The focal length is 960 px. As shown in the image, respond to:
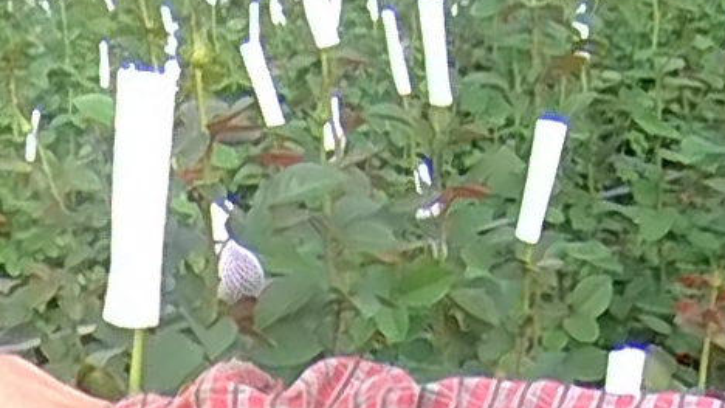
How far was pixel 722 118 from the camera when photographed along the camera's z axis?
4.540 feet

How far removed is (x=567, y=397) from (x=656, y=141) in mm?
939

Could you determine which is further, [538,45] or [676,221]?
[676,221]

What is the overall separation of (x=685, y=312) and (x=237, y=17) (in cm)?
207.2

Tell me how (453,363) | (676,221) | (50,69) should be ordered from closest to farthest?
(453,363) → (676,221) → (50,69)

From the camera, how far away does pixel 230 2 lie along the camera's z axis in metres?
2.61

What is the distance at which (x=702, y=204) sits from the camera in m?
1.19

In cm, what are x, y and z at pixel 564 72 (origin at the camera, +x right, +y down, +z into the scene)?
(24.2, -15.7, 114.4)

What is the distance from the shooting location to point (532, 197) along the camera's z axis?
2.489 feet

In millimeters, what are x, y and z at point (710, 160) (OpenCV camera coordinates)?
(426, -53, 1168)

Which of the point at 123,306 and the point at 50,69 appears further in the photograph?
the point at 50,69

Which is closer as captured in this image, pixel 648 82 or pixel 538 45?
pixel 538 45

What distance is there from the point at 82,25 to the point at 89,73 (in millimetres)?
116

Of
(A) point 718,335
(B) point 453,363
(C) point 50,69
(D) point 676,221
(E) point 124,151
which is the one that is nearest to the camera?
(E) point 124,151

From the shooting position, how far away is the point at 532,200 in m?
0.76

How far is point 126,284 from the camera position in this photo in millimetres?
388

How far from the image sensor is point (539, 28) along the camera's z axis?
39.23 inches

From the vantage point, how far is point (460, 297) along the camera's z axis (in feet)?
2.73

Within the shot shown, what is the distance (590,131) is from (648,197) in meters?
0.13

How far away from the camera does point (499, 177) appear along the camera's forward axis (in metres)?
1.01

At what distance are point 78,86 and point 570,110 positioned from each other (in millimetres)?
1527

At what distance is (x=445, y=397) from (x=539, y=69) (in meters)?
0.76

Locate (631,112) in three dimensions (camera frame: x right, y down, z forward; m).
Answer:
(0.328, -0.112, 1.168)
